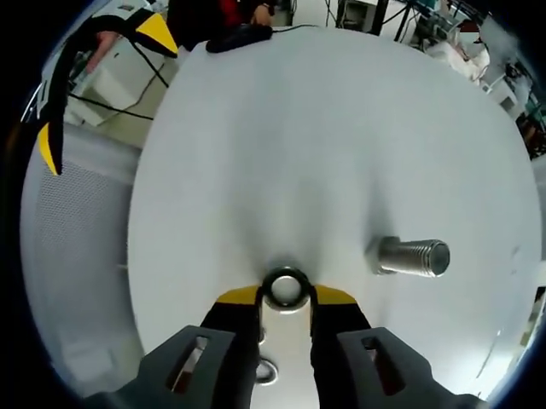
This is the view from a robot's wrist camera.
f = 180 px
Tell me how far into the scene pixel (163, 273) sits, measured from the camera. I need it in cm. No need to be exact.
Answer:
13 cm.
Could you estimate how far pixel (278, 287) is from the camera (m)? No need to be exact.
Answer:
0.12 m.
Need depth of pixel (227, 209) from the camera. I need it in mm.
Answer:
139 mm.
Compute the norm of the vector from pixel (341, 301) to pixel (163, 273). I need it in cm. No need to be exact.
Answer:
15 cm.
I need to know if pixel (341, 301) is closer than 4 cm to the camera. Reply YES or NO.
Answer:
NO.
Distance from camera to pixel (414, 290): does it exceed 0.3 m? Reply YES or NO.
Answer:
NO.
